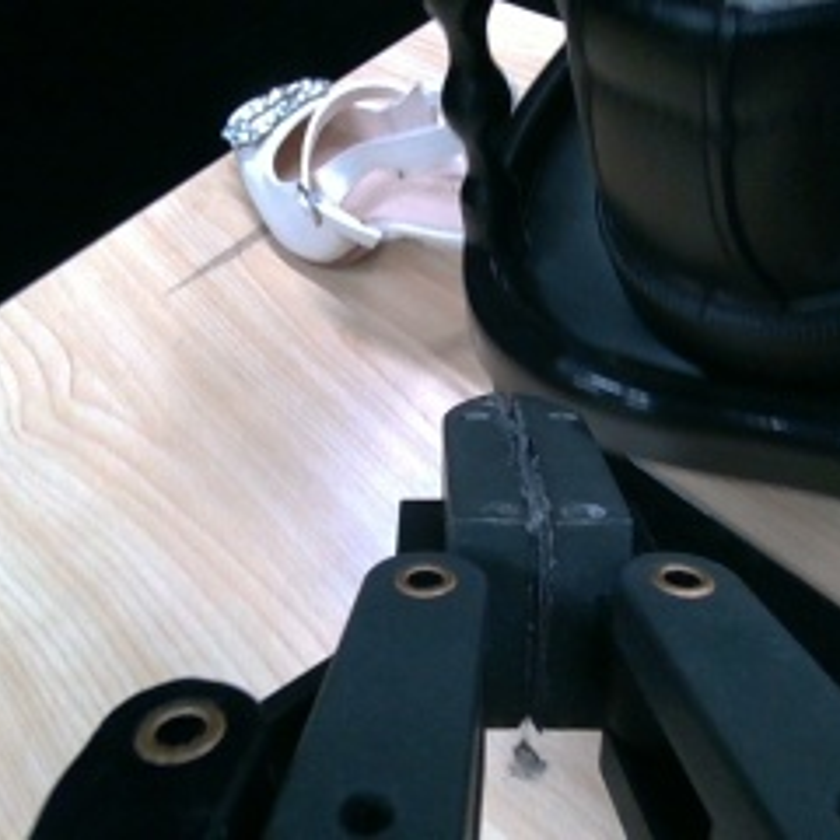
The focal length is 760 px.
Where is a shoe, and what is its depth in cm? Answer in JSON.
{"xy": [348, 148], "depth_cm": 33.6}
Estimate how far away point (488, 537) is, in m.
0.080
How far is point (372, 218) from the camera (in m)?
0.308
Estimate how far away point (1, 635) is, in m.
0.285
